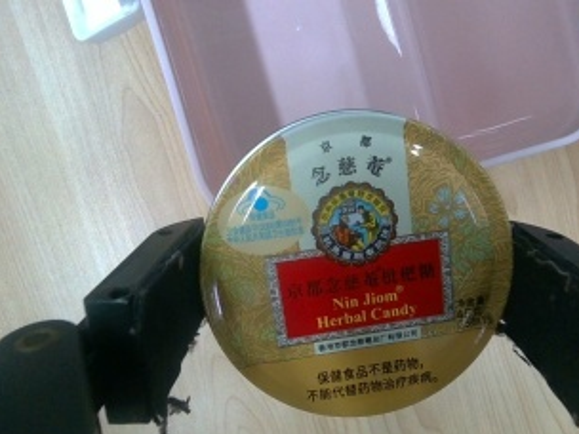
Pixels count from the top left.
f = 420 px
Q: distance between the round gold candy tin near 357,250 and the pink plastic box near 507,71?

16cm

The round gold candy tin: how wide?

6cm

